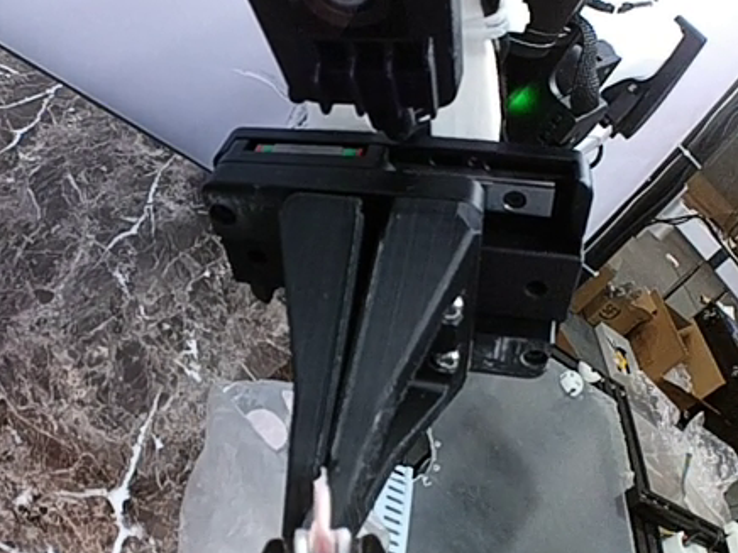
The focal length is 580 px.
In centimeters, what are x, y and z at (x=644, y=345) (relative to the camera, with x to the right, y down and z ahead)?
(163.2, 41.6, 317.3)

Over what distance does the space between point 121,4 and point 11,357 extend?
1.558 feet

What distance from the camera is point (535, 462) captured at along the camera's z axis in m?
0.66

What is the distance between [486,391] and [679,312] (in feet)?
12.11

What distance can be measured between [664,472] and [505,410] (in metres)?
0.54

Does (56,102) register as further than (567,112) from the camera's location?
Yes

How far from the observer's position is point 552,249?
14.5 cm

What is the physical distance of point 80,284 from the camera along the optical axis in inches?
17.76

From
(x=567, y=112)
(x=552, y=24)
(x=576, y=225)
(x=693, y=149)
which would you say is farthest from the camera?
(x=693, y=149)

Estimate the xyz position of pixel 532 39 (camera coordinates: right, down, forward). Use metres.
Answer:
(0.056, -0.079, 0.180)

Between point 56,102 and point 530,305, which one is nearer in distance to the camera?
point 530,305

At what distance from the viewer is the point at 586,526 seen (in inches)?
24.88

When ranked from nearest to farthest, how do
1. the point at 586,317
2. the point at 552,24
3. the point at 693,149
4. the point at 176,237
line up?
the point at 552,24, the point at 176,237, the point at 693,149, the point at 586,317

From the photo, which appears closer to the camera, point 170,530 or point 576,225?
point 576,225

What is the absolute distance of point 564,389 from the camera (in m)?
0.82

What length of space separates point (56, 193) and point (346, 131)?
453 millimetres

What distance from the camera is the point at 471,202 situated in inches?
5.18

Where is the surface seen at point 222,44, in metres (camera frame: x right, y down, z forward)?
(-0.172, -0.278, 0.643)

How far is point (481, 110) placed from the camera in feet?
0.46

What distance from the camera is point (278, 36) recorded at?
3.85 inches

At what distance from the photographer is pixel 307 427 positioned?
4.43 inches

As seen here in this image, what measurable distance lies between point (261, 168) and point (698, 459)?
1.34m

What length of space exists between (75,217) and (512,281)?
46.9 centimetres
